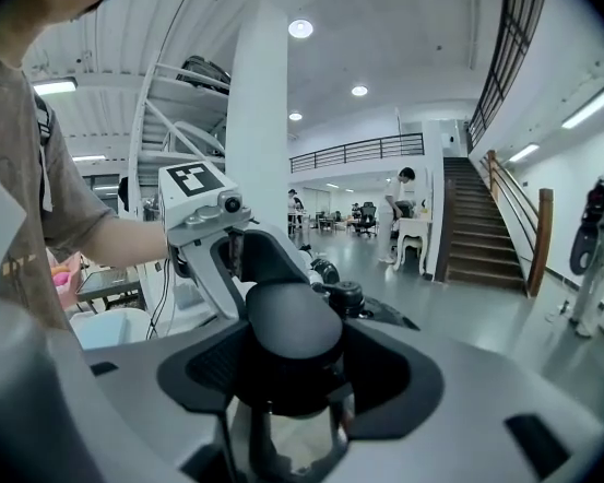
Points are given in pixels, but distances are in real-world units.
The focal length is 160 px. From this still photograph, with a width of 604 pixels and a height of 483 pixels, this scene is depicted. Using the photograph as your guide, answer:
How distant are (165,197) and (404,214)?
286.0cm

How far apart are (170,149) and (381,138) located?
265.47 inches

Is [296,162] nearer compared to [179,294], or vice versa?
[179,294]

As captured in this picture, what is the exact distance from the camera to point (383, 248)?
2709 mm

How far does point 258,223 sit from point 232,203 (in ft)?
0.125

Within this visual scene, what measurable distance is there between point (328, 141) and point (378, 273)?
631.9 centimetres

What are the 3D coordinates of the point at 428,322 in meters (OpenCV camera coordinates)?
(1.074, 0.691, 1.122)

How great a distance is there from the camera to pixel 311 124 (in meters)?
6.382

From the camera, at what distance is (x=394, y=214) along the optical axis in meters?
2.464

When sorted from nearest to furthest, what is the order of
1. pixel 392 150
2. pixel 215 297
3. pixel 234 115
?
pixel 215 297 < pixel 234 115 < pixel 392 150

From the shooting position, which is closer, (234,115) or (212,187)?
(212,187)

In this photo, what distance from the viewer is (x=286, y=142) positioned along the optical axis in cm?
80.0

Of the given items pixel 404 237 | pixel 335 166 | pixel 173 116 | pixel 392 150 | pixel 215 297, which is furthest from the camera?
pixel 335 166

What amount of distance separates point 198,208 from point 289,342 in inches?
5.79

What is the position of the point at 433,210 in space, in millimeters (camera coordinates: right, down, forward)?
(1718, -398, 1816)

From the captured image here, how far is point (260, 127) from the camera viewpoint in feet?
2.248

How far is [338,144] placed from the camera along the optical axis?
619.3 centimetres

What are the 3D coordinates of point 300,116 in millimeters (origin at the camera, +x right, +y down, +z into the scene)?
(-11, -5192, 5826)

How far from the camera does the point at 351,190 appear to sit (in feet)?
23.098

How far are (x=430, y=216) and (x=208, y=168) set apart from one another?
8.736 ft

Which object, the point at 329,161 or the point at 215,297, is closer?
the point at 215,297

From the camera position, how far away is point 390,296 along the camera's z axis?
63.47 inches

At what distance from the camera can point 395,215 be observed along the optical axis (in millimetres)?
2456
